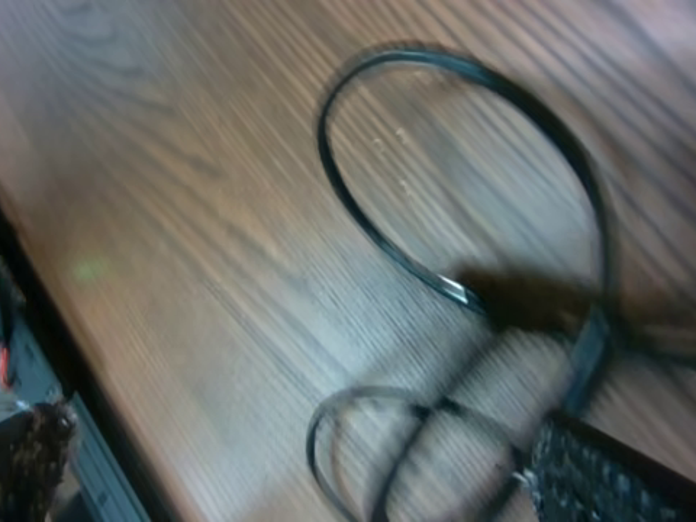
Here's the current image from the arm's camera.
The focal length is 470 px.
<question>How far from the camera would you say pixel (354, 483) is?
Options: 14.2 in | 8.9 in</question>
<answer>8.9 in</answer>
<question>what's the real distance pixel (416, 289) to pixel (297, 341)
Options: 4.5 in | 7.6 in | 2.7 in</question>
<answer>2.7 in</answer>
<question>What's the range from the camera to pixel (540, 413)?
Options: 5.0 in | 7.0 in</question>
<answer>7.0 in</answer>
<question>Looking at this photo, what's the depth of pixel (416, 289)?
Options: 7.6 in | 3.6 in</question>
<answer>7.6 in</answer>
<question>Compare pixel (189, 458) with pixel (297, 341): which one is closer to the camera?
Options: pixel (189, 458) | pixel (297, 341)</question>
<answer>pixel (297, 341)</answer>
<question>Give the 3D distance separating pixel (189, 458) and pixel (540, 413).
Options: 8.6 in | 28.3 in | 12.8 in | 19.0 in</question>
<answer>8.6 in</answer>
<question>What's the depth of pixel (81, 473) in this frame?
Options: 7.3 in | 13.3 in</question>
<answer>13.3 in</answer>
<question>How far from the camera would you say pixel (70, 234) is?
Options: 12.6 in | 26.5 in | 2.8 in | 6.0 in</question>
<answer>12.6 in</answer>
